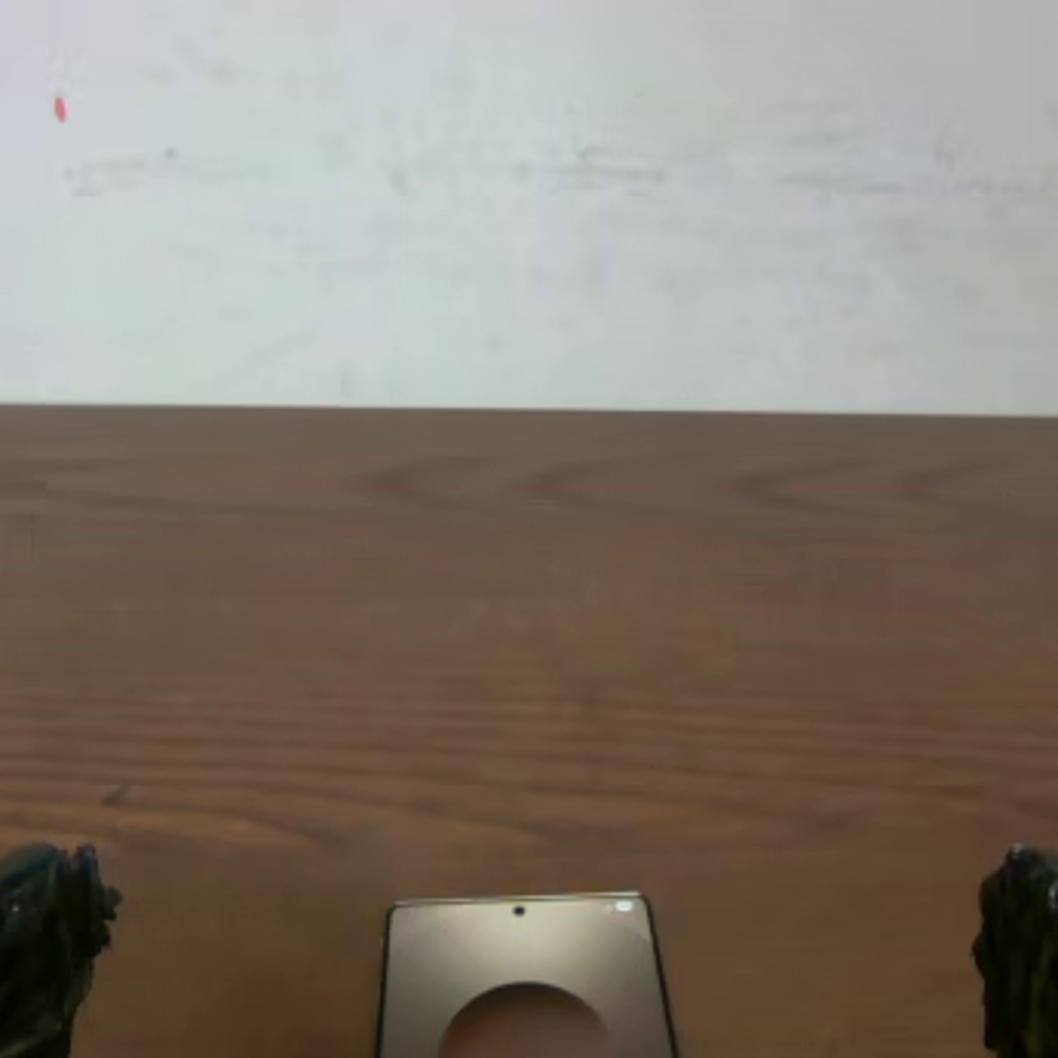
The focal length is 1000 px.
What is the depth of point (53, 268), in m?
0.553
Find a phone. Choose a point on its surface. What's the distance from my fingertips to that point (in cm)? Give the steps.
Where the fingertips would meet: pixel (533, 905), depth ≈ 9.5 cm
Phone: pixel (525, 1016), depth ≈ 26.4 cm
Forward = object depth - fingertip depth = 26.4 - 9.5 = 16.9 cm
Right of the fingertips ≈ -0.4 cm
Down from the fingertips ≈ 9.0 cm
Distance = √(forward² + right² + down²) = √(16.9² + (-0.4)² + 9.0²) = 19.2 cm
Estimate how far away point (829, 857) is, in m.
0.315
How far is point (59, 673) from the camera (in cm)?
37.7
